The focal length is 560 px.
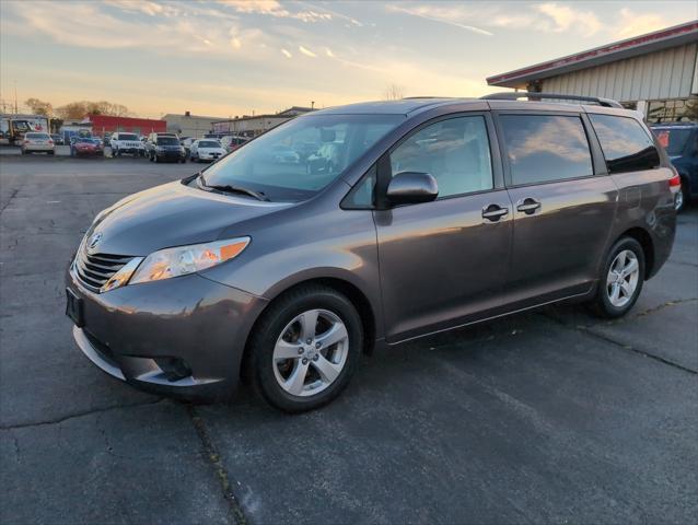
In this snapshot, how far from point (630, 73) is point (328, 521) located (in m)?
20.3

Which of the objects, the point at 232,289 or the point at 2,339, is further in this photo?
the point at 2,339

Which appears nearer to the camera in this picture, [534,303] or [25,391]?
[25,391]

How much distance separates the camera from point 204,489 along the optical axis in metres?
2.45

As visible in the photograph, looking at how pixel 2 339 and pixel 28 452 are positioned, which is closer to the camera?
pixel 28 452

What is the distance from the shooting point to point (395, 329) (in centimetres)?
337

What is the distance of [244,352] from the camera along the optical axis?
2.88m

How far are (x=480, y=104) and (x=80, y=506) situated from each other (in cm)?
326

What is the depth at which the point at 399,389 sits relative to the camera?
345 centimetres

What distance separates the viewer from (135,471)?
2.56m

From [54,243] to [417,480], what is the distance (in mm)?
6654

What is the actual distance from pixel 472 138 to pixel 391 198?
36.0 inches

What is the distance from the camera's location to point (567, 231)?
4125mm

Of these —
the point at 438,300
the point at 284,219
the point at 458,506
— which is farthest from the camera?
the point at 438,300

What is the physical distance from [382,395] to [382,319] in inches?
18.8

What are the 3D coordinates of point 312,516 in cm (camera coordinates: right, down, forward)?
(-15, 105, 230)

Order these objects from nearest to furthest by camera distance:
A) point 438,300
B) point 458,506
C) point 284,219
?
point 458,506 → point 284,219 → point 438,300

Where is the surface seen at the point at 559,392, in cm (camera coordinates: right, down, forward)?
(132, 81, 349)

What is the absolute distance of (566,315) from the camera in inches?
196

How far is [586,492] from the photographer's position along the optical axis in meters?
2.52

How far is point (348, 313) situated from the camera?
310 cm

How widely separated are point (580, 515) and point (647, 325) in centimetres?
294

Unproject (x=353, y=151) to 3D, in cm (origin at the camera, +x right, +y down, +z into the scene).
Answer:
(3, -67, 338)
